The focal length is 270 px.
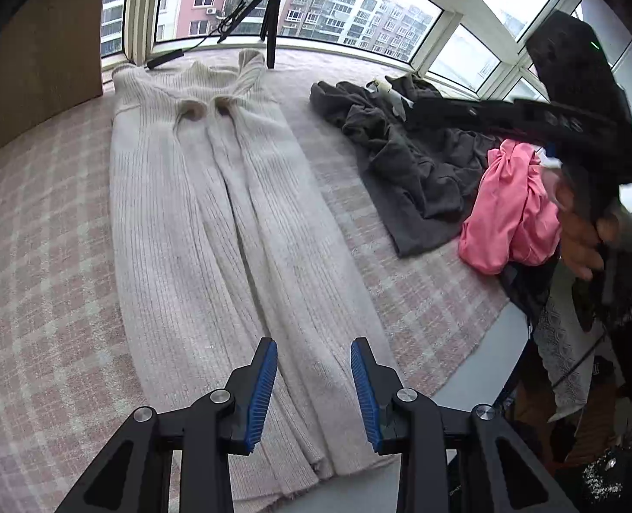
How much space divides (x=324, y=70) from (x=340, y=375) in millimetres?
573

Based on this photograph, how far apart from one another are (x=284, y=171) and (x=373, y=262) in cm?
12.8

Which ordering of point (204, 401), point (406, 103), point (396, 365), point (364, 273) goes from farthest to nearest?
point (406, 103) → point (364, 273) → point (396, 365) → point (204, 401)

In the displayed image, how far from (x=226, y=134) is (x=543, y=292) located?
517mm

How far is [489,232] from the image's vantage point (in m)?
0.281

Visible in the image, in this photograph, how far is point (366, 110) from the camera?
0.308m

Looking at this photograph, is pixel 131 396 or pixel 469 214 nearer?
pixel 131 396

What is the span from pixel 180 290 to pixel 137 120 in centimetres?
21.0

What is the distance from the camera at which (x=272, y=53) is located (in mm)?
387

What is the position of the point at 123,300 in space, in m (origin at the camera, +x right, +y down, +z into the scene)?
(-0.145, 0.031, 0.160)

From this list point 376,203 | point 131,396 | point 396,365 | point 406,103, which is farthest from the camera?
point 406,103

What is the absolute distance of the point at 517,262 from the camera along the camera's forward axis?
0.986 ft

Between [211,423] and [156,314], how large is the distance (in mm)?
137

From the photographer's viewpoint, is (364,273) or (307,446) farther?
(364,273)

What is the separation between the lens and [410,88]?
378mm

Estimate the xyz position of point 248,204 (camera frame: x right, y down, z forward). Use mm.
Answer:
(-62, -48, 236)

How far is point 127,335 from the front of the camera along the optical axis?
0.149 meters

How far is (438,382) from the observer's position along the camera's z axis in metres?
0.210

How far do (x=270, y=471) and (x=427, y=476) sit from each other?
0.147 m

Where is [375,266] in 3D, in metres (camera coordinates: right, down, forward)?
(0.057, 0.009, 0.250)

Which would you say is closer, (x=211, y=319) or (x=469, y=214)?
(x=211, y=319)

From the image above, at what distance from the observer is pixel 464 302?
0.269 meters

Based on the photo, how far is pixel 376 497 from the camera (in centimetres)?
14.2
